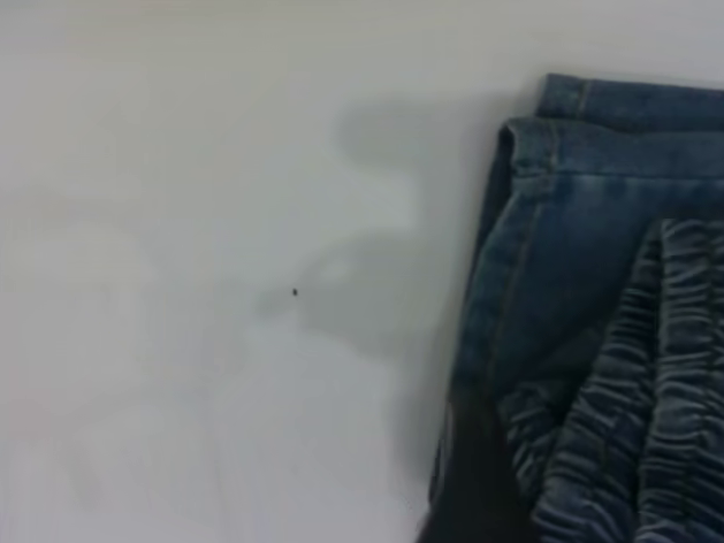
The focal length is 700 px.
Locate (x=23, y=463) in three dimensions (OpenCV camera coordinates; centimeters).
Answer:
(-19.7, 11.2, 41.6)

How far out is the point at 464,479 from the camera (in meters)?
0.10

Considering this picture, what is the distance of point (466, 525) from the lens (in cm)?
8.5

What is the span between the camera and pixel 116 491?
405 millimetres

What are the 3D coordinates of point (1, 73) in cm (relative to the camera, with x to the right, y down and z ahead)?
(-21.5, -11.9, 42.9)

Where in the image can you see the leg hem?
[592, 154]

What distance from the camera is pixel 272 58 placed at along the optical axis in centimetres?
39.9

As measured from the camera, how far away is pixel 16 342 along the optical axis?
1.378 feet

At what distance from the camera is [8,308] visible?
42.1 centimetres

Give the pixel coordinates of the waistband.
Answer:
[650,400]

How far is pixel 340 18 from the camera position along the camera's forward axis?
0.39 m

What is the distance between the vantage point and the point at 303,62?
396mm
